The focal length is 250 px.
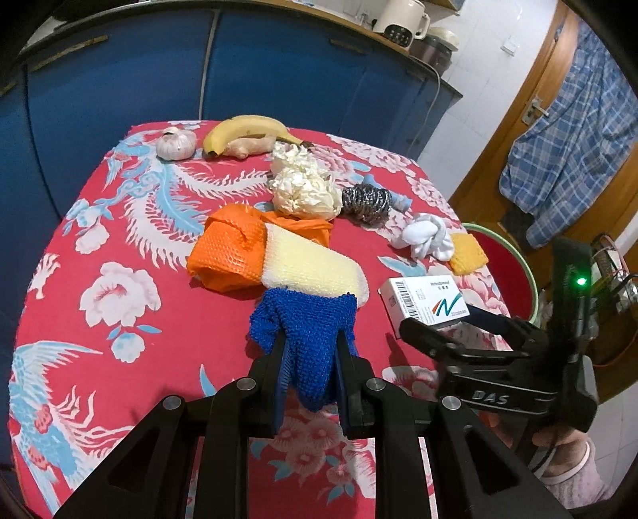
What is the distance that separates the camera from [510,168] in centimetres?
83.5

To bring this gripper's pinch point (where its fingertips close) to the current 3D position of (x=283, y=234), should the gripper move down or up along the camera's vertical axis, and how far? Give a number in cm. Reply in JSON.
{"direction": "up", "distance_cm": 6.1}

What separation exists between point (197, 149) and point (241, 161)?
73 mm

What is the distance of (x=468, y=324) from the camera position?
22.8 centimetres

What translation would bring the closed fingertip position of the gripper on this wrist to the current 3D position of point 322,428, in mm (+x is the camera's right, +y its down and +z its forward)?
(6, 66, 5)

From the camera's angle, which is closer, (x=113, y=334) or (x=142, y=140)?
(x=113, y=334)

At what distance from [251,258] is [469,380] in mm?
151

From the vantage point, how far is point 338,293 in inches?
6.67

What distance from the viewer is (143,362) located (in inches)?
4.92

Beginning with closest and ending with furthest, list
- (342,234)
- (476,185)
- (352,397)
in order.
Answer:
(352,397) → (342,234) → (476,185)

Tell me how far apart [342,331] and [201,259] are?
10.1 cm

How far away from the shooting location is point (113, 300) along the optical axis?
0.457ft

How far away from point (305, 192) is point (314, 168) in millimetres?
37

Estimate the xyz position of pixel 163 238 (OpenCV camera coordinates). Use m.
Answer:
(-0.131, -0.030, 0.184)

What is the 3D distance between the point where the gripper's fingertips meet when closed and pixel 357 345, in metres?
0.063

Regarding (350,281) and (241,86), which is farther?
(241,86)

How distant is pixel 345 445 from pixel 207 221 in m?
0.182

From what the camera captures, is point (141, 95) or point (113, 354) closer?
point (113, 354)

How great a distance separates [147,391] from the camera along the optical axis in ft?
0.379

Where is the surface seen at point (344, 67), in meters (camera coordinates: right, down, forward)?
(0.086, -0.573, 0.507)

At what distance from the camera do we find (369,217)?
253 millimetres

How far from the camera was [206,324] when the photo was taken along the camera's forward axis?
6.13 inches

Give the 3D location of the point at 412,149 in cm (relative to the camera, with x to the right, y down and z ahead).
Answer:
(52.9, -66.0, 112.0)

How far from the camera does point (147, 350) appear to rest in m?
0.131

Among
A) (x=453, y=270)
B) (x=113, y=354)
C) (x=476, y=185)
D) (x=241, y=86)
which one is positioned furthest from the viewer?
(x=476, y=185)

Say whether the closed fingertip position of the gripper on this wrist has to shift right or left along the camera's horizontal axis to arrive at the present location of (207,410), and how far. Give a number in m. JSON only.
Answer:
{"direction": "left", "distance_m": 0.034}

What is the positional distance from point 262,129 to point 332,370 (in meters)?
0.344
